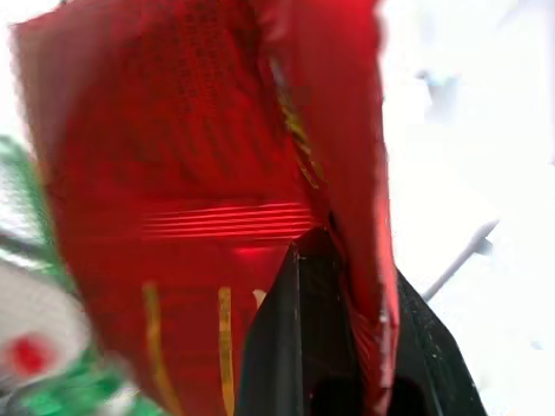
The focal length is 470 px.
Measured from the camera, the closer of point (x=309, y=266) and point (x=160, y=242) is point (x=309, y=266).
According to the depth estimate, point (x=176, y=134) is 11.1 cm from the camera.
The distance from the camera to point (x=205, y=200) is 11.4 cm.
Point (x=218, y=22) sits 9.4 cm from the camera.
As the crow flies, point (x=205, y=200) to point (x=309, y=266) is 4.6 cm.
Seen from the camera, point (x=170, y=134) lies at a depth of 11.1 cm.
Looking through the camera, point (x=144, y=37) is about 10.3 cm away.
